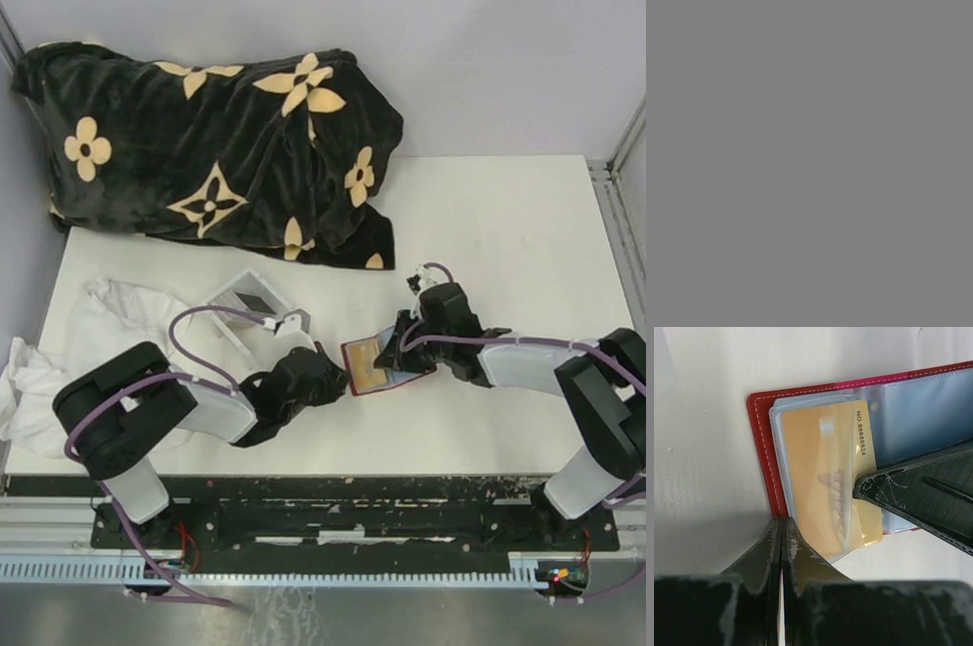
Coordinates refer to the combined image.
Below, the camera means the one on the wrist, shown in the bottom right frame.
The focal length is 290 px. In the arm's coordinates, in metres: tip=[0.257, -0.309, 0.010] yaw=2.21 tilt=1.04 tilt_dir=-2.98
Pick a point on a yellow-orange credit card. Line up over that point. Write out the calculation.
Yellow-orange credit card: at (825, 474)
Going straight down, the gripper lands at: (779, 522)
Offset right in the picture ≈ 0.019 m
Offset up in the picture ≈ 0.026 m
Picture right, in the arm's axes = (cos(yaw), sin(yaw)) = (cos(2.21), sin(2.21)) = (-0.597, 0.803)
Picture up, in the arm's axes = (-sin(yaw), cos(yaw)) = (-0.803, -0.597)
Move = offset right * picture right + offset up * picture up = 0.019 * (-0.597, 0.803) + 0.026 * (-0.803, -0.597) = (-0.032, 0.000) m
New position = tip + move = (0.257, -0.309) + (-0.032, 0.000) = (0.225, -0.309) m
Distance to move = sqrt((-0.032)^2 + 0.000^2) = 0.032 m
Already lined up (within 0.02 m)? 0.032 >= 0.02, so no
